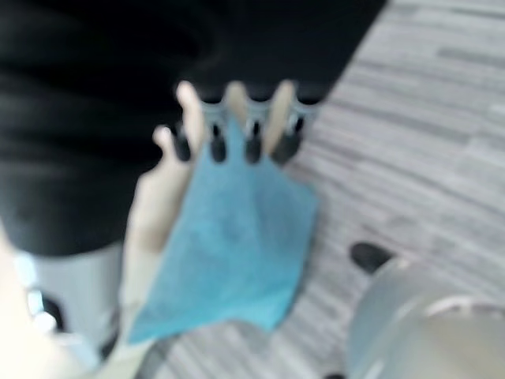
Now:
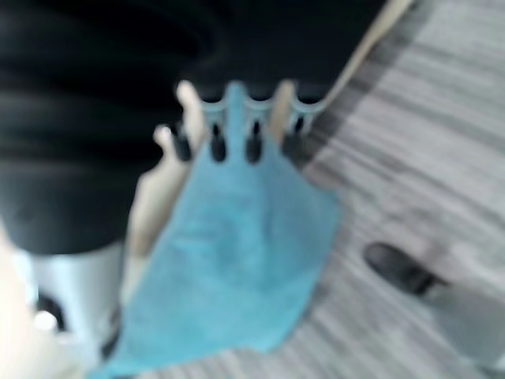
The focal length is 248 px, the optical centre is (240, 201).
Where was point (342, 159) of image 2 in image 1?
[313, 158]
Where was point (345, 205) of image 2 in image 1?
[320, 194]
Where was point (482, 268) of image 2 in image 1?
[435, 226]
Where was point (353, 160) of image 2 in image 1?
[322, 157]
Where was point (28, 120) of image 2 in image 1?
on the gripper
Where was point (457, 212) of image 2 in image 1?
[408, 185]
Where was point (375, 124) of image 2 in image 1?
[335, 126]
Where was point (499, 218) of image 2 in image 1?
[441, 185]
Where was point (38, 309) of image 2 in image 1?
on the gripper
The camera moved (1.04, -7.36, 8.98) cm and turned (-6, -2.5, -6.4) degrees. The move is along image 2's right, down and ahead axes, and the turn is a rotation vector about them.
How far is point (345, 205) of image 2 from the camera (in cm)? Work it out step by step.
Match in image 1: (320, 194)
Lens distortion: small
Corrected for the turn = (320, 194) rotated by (6, 2.5, 6.4) degrees = (334, 177)
Parallax in y = 177 - 205 = -28 px
Pixels from centre = 177 - 201 = -24 px
Depth = (focal length · move down - pixels from centre · move ahead) / parallax = (248 · (-7.36) - (-24) · 8.98) / (-28) = (-1825.28 - (-215.52)) / (-28) = -1609.76 / (-28) = 57.5 cm
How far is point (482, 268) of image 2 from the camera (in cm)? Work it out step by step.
Match in image 1: (435, 226)
Lens distortion: small
Corrected for the turn = (435, 226) rotated by (6, 2.5, 6.4) degrees = (448, 223)
Parallax in y = 223 - 268 = -45 px
Pixels from centre = 223 - 201 = 22 px
Depth = (focal length · move down - pixels from centre · move ahead) / parallax = (248 · (-7.36) - 22 · 8.98) / (-45) = (-1825.28 - 197.56) / (-45) = -2022.84 / (-45) = 45.0 cm
